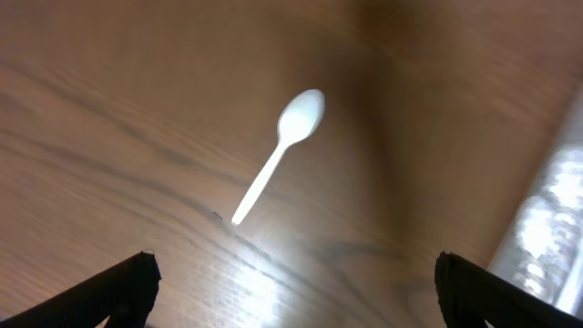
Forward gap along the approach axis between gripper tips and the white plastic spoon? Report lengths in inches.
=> 9.4 inches
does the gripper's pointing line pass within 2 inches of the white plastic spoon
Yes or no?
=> yes
